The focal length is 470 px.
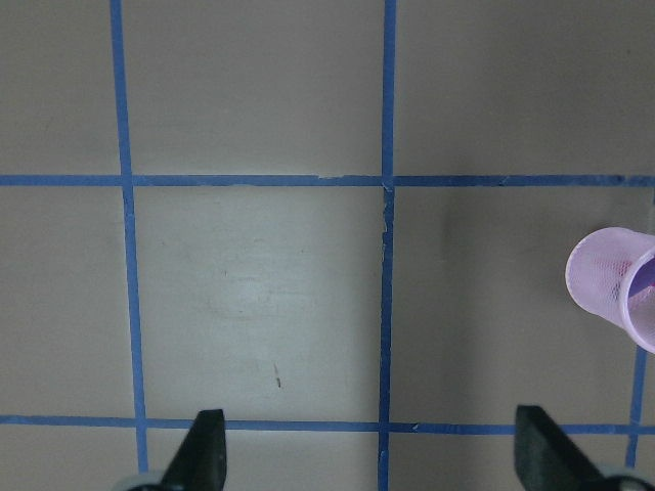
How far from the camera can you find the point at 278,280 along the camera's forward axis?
0.45 metres

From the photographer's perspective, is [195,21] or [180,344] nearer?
[195,21]

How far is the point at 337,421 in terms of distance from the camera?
467 mm

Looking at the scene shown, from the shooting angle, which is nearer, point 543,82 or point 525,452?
point 525,452

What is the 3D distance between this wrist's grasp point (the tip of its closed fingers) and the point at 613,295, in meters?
0.28

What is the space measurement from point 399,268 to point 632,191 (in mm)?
219

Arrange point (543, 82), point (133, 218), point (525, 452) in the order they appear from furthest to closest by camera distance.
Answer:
point (133, 218)
point (543, 82)
point (525, 452)

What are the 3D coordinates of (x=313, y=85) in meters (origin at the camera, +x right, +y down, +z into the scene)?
(-0.015, -0.144, 0.421)

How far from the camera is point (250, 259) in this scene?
1.465 ft

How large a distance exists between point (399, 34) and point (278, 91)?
116mm

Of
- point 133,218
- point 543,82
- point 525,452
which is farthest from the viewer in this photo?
point 133,218

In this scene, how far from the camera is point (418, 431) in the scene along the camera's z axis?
0.47 metres

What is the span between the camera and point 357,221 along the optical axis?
43.7 centimetres

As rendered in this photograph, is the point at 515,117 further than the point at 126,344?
No

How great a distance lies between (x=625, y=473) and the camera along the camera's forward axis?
0.46m

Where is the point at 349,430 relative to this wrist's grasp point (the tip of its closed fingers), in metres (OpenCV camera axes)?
(0.007, 0.123, 0.308)

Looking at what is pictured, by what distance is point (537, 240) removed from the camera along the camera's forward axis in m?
0.43

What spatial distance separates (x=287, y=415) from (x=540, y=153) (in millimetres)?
343

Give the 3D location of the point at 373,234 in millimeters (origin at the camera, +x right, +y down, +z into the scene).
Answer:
(40, -12, 439)

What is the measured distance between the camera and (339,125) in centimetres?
42.5

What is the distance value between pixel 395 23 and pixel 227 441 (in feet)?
1.39

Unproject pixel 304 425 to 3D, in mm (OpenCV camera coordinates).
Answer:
(-25, 176, 469)

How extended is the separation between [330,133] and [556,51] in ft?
0.68

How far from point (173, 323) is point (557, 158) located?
38.7 centimetres

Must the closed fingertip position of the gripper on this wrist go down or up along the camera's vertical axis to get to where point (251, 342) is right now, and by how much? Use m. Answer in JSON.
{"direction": "down", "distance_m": 0.034}

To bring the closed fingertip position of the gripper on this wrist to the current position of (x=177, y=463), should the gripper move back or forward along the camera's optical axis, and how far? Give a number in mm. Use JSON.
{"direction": "back", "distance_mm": 46}

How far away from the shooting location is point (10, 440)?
48.4 centimetres
